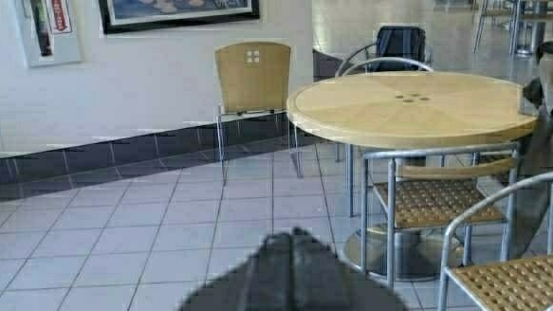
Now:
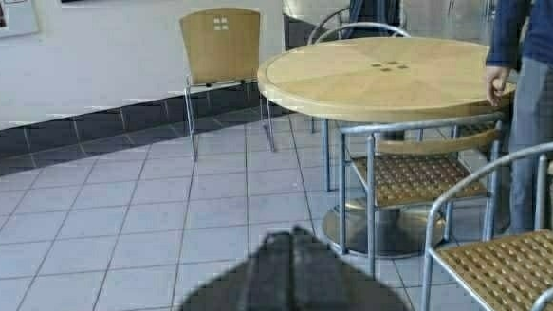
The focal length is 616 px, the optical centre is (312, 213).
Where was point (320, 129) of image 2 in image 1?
[344, 158]
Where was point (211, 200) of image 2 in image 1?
[239, 222]
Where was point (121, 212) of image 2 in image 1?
[153, 231]
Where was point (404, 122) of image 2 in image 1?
[424, 149]
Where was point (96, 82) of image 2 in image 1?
[133, 109]
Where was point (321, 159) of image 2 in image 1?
[344, 186]
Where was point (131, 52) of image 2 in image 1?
[167, 81]
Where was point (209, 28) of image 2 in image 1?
[241, 60]
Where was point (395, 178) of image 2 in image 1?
[414, 203]
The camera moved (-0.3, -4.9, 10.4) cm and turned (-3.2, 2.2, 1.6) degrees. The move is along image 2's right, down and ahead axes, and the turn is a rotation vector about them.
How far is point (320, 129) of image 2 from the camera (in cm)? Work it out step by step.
Same point in image 1: (344, 158)
Lens distortion: small
Corrected for the turn = (344, 158) rotated by (3.2, -2.2, -1.6) degrees = (318, 123)
Parallax in y = 123 - 129 = -6 px, too small to triangulate
Estimated depth ≈ 340.3 cm
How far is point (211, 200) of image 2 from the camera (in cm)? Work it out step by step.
Same point in image 1: (239, 222)
Lens distortion: small
Corrected for the turn = (239, 222) rotated by (3.2, -2.2, -1.6) degrees = (215, 190)
Parallax in y = 190 - 200 = -10 px
Pixels from centre = 190 - 213 = -23 px
Depth = (focal length × move down - pixels from centre × move ahead) / parallax = (616 × (-4.9) - (-23) × 10.4) / (-10) = (-3018.4 - (-239.2)) / (-10) = -2779.2 / (-10) = 277.9 cm
